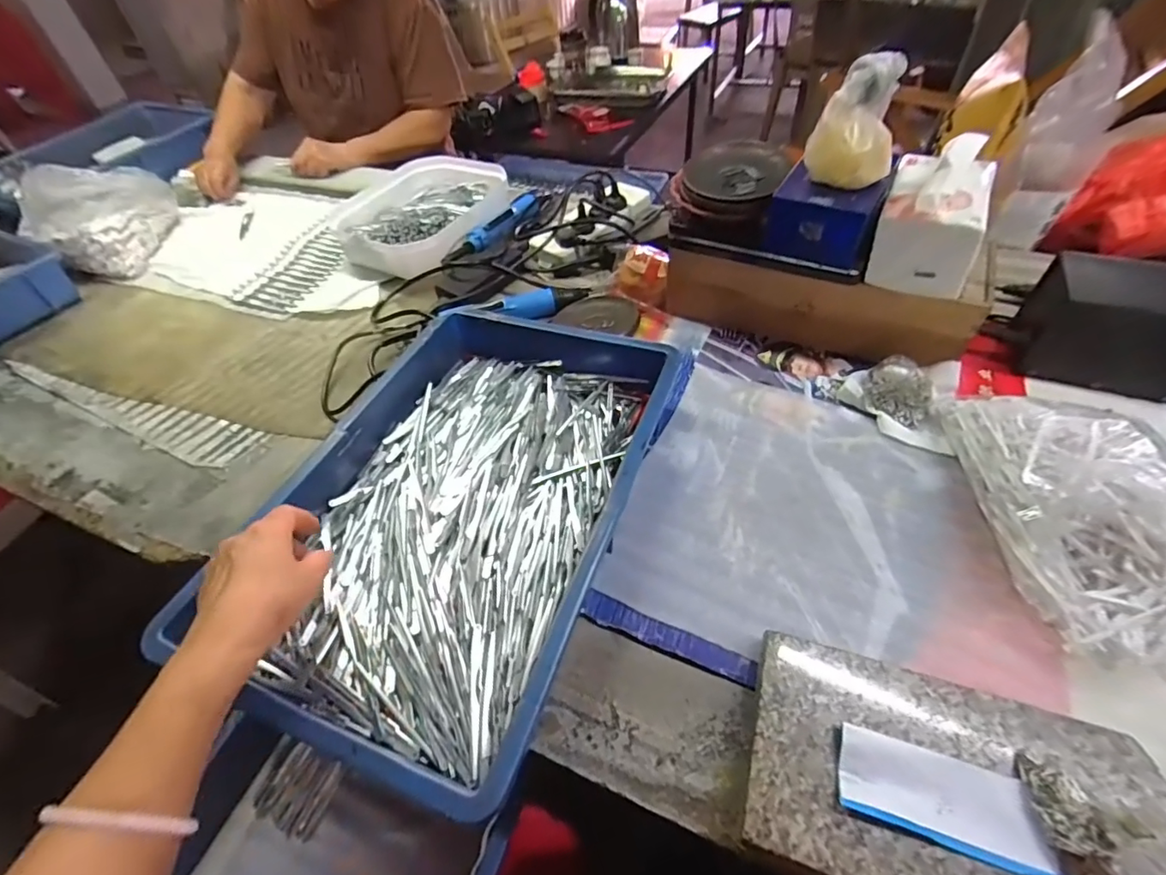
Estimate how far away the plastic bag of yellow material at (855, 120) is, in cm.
47.5
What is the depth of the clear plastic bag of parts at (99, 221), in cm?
86.0
